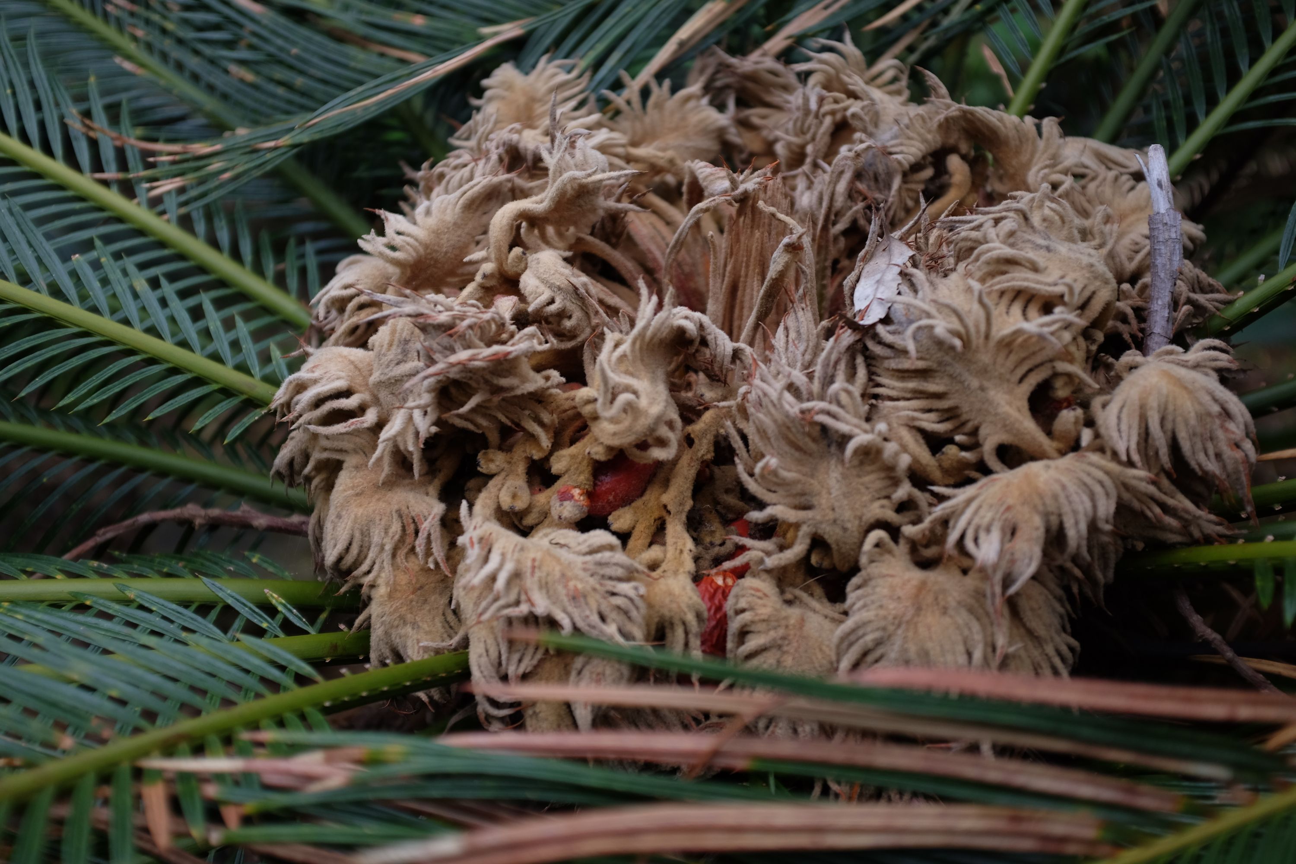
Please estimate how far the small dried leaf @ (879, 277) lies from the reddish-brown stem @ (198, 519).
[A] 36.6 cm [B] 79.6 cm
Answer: A
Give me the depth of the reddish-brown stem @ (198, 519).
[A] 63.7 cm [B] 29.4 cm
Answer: A
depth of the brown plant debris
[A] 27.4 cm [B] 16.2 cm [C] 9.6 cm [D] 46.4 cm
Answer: D
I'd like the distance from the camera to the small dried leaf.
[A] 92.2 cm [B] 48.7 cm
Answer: B
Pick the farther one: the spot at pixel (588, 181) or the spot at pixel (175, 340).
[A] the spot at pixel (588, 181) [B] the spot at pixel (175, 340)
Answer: B
